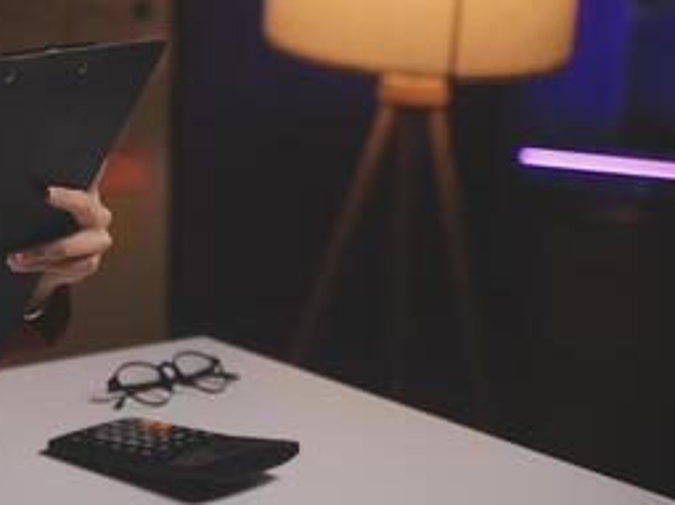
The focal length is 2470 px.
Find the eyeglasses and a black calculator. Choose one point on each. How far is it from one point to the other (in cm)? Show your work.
Eyeglasses: pixel (165, 379), depth ≈ 188.5 cm
Black calculator: pixel (173, 456), depth ≈ 165.3 cm
Offset across the image ≈ 4.1 cm
Depth offset = 188.5 - 165.3 = 23.2 cm
Distance = sqrt(offset across the image^2 + depth offset^2) = sqrt(4.1^2 + 23.2^2) = 23.6 cm
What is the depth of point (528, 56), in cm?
247.7
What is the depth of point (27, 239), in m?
1.689
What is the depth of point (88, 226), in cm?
172.3
